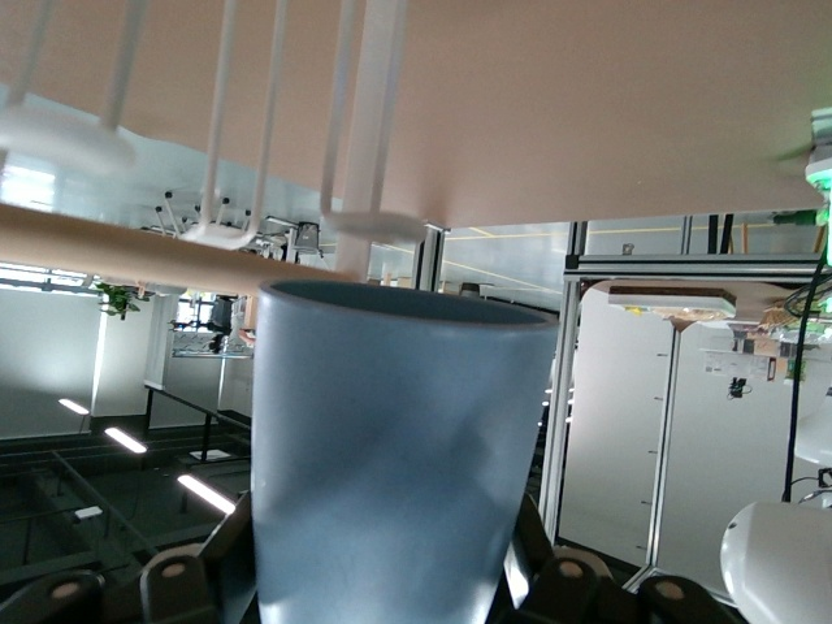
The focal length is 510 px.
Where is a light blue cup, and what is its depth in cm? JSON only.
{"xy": [397, 395], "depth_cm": 9.3}
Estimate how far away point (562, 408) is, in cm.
135.0
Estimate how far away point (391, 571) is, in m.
0.104
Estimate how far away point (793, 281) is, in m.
1.033
